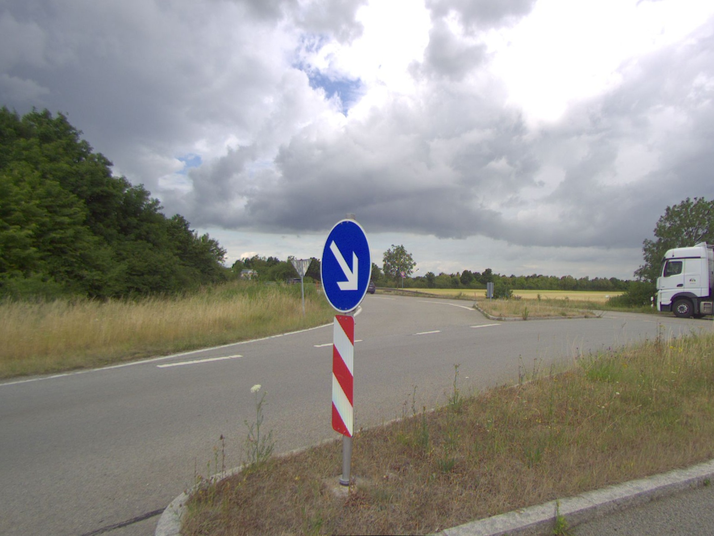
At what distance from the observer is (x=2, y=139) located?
75.4ft

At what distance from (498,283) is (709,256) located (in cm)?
2450

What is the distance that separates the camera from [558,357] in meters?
8.15

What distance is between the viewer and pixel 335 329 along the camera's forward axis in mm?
12340

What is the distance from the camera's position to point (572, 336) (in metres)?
11.1

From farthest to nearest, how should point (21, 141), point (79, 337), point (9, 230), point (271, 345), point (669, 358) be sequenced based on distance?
point (21, 141) → point (9, 230) → point (79, 337) → point (271, 345) → point (669, 358)

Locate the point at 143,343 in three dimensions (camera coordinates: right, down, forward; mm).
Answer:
(-4922, 1696, 10545)

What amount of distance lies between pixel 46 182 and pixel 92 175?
310 centimetres

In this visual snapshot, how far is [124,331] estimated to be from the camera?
11349mm

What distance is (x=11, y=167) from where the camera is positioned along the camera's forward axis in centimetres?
2103

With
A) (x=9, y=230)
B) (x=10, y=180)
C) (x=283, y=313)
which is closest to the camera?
(x=283, y=313)

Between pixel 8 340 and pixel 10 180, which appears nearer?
pixel 8 340

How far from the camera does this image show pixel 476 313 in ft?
56.4

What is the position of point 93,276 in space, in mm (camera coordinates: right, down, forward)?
(-12334, 388, 21570)

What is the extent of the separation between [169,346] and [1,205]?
51.0ft

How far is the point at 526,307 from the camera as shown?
1688 cm

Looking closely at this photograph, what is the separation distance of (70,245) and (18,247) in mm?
3757

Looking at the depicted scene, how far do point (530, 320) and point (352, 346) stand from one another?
8162 mm

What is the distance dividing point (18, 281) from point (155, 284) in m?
8.91

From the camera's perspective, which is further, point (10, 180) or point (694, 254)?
point (694, 254)

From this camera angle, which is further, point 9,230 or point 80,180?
point 80,180

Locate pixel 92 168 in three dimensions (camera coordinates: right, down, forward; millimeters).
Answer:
(-13838, -5009, 24115)

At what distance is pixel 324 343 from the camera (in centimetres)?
969
